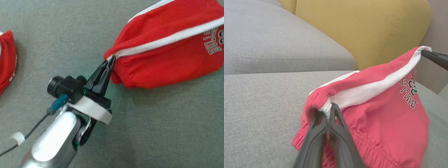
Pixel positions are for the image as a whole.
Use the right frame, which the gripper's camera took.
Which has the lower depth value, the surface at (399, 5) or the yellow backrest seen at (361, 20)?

the surface at (399, 5)

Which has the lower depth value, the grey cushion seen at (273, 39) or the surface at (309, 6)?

the grey cushion seen at (273, 39)

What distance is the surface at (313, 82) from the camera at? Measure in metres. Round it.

roughly 0.30 metres

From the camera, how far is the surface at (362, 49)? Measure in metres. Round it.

roughly 0.75 metres

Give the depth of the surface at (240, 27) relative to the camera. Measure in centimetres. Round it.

roughly 53 centimetres

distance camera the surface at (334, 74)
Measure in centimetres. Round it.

roughly 38 centimetres

